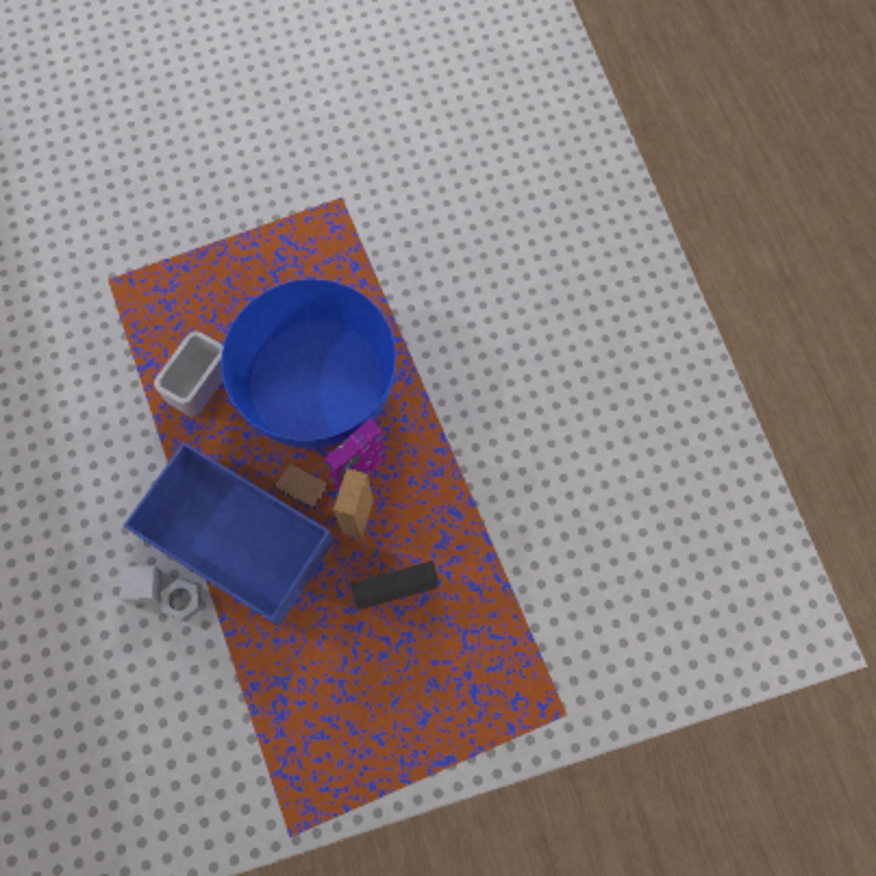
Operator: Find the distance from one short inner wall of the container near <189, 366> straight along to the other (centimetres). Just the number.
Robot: 7.2
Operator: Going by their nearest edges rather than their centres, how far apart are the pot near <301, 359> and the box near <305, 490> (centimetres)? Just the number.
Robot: 2.1
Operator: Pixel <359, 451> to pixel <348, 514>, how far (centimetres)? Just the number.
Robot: 7.1
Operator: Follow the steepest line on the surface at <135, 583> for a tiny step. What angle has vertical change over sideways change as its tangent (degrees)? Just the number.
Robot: 0
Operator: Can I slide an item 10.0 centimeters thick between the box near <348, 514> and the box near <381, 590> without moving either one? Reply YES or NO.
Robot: NO
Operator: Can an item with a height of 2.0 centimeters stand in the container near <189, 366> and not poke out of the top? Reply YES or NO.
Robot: YES
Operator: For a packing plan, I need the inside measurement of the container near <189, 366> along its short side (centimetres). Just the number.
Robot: 3.9
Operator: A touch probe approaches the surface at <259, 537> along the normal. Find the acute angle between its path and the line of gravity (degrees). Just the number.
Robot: 0
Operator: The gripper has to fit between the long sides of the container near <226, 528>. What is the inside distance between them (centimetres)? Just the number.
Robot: 10.4
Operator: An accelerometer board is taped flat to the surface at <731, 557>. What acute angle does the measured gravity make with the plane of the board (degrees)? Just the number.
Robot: 90
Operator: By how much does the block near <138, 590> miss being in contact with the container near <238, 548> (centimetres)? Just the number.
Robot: 1.7
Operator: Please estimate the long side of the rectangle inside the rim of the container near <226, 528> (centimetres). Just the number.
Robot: 18.8
